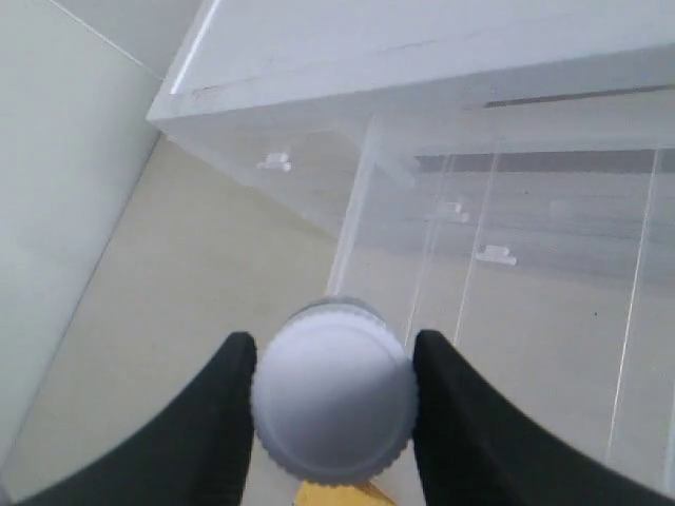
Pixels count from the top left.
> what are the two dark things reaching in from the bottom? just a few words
gripper fingers
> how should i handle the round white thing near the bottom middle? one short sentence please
keep an even grip on both sides so its smooth, rounded surface doesn't slip.
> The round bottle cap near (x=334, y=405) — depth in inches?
4.1 inches
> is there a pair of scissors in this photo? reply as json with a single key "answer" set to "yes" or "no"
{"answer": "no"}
